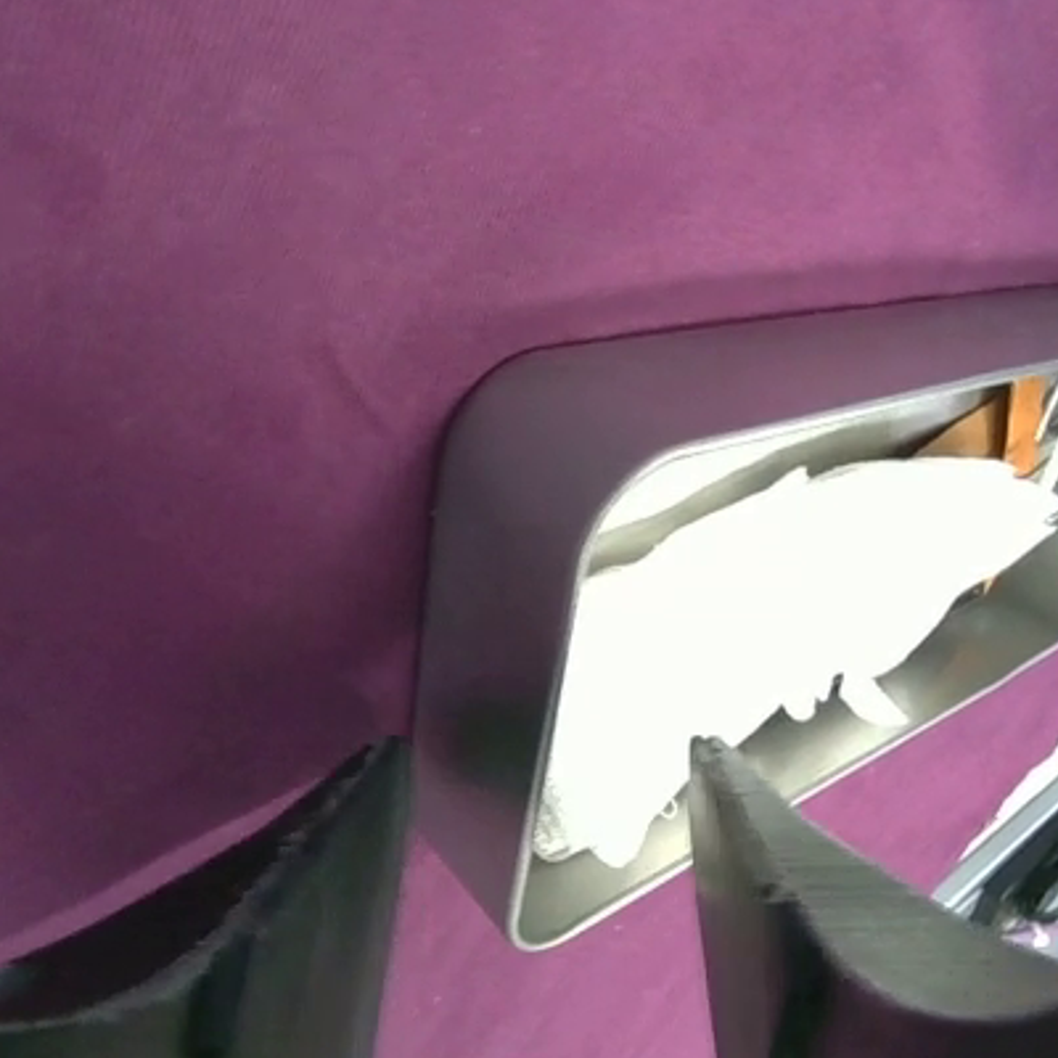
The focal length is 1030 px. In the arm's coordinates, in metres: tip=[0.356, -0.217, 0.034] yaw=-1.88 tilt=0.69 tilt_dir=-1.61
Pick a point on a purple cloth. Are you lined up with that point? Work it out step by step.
Purple cloth: pixel (146, 234)
Where the gripper would land, going straight down: (477, 672)
Offset right in the image ≈ -0.032 m
Offset up in the image ≈ 0.077 m
Image right, in the arm's axes = (cos(yaw), sin(yaw)) = (cos(-1.88), sin(-1.88)) = (-0.304, -0.953)
Image up, in the arm's axes = (-sin(yaw), cos(yaw)) = (0.953, -0.304)
Move = offset right * image right + offset up * image up = -0.032 * (-0.304, -0.953) + 0.077 * (0.953, -0.304) = (0.083, 0.007) m
New position = tip + move = (0.356, -0.217) + (0.083, 0.007) = (0.439, -0.210) m
Length of the move = sqrt(0.083^2 + 0.007^2) = 0.083 m
Lined up (within 0.02 m)? 0.083 >= 0.02, so no
